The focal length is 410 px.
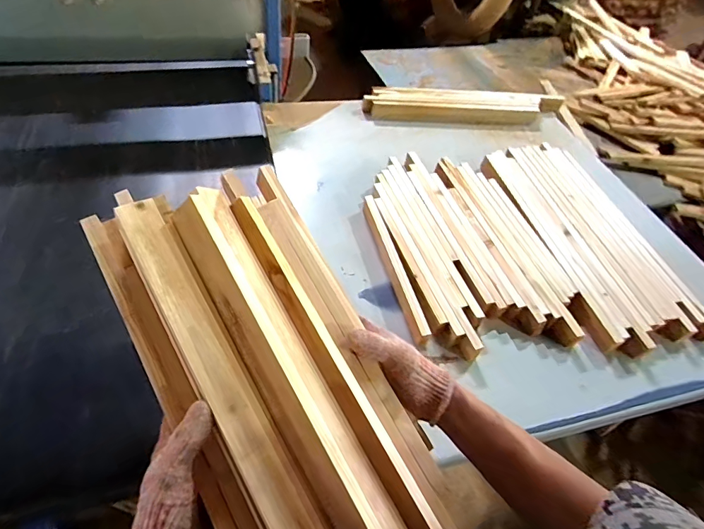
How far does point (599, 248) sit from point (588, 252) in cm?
2.7

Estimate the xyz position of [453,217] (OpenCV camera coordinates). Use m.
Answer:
(0.203, -0.096, 0.819)

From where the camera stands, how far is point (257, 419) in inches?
14.81

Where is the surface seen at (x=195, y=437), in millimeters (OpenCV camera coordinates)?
(-139, 153, 359)

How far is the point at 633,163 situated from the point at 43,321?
1.81 m

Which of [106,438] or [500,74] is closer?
[106,438]

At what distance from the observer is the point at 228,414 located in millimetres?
367

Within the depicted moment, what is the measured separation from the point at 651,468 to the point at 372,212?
1.57 m

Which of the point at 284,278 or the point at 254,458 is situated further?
the point at 284,278

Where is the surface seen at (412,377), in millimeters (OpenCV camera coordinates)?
(64, 122, 448)

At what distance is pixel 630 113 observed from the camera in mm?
1579

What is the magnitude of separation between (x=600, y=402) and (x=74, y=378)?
0.82 meters

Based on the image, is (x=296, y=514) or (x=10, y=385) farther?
(x=10, y=385)

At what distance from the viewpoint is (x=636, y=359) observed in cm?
70.4

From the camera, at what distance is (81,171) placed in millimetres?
815

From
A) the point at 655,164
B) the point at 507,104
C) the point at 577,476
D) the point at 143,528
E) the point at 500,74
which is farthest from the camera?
the point at 500,74

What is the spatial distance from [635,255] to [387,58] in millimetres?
1377

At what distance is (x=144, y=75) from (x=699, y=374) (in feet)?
4.72

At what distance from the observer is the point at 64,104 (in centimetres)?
101.3

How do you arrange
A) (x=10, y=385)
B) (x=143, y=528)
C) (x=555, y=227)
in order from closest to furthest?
1. (x=143, y=528)
2. (x=10, y=385)
3. (x=555, y=227)

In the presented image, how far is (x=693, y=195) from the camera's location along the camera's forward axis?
142.0 cm

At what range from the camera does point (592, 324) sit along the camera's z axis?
2.343 feet

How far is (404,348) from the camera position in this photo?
1.486 ft
